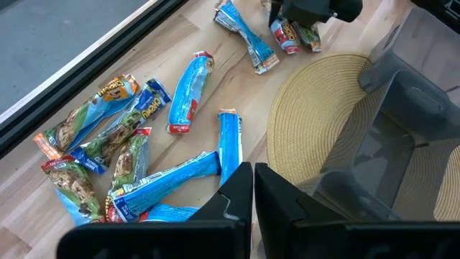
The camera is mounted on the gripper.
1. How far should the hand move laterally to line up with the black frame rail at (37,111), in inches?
left 9.4
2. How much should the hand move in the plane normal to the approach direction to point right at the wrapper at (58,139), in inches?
left 8.1, then down 1.6
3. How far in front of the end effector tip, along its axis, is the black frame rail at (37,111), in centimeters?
16.6
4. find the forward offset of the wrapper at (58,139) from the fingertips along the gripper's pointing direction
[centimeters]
14.3
